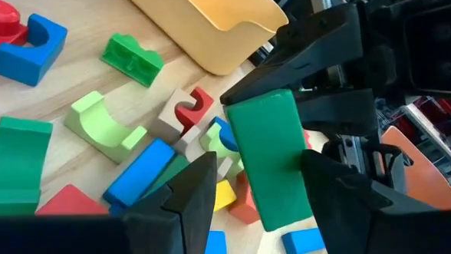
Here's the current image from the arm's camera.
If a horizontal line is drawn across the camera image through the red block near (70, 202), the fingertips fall above it.
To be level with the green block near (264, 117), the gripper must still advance 8 millimeters.
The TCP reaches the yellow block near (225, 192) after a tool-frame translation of 19 millimeters to the left, 114 millimeters down and 126 millimeters forward.
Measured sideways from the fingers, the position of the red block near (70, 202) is 101 millimeters to the left.
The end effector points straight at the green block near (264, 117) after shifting 4 millimeters to the right and 17 millimeters up.
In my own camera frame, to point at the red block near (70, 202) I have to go down.
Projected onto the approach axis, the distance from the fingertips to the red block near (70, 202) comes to 16 millimeters.
